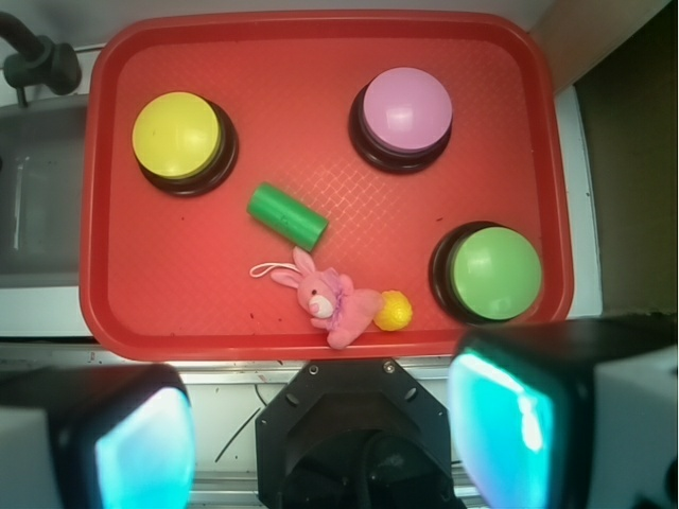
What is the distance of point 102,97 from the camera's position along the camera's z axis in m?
0.30

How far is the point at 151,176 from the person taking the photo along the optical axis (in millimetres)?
282

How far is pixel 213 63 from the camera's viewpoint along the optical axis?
309 millimetres

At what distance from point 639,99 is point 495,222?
14.8 cm

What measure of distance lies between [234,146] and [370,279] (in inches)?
6.32

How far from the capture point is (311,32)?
0.31 m

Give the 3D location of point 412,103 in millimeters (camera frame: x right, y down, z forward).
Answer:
(70, -122, 268)

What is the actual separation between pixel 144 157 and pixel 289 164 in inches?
4.57

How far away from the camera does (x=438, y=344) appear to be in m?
0.28

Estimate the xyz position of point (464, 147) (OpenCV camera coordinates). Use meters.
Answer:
(0.125, -0.098, 0.304)

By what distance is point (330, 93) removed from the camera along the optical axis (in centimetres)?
30.7

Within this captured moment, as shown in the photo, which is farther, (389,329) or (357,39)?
(357,39)

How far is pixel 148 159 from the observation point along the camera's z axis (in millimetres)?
272

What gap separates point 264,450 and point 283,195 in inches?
7.66

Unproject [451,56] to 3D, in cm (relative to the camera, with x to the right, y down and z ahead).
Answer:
(11.9, -18.7, 31.1)

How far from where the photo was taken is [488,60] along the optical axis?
1.021ft

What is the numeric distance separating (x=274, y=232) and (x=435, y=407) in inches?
7.40

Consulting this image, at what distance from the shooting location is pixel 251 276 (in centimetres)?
29.3

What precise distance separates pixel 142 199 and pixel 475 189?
0.29 metres
